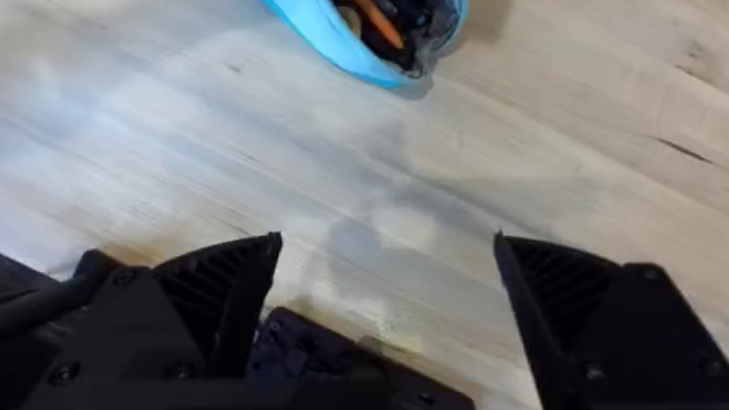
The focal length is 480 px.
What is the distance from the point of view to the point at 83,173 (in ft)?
1.397

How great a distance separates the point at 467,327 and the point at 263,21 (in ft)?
1.045

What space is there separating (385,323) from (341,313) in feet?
0.132

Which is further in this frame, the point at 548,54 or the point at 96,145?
the point at 96,145

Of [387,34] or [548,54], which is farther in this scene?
[548,54]

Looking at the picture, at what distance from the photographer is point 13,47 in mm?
419

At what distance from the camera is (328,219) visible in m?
0.418

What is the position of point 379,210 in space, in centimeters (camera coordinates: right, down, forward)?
(1.3, 0.5, 41.5)

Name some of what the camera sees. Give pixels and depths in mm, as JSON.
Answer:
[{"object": "orange pen", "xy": [371, 16], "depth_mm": 367}, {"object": "bag", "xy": [314, 21], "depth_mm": 343}]

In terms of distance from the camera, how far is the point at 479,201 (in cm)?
40.9

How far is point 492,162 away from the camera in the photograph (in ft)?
1.332

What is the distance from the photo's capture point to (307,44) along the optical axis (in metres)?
0.406

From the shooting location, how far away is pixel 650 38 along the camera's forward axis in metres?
0.390

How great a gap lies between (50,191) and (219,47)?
0.645 feet

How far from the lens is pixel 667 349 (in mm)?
105

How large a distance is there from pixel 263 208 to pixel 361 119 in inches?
4.55

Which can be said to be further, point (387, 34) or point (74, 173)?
point (74, 173)

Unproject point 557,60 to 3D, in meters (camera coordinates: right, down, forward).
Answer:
(0.163, -0.122, 0.396)
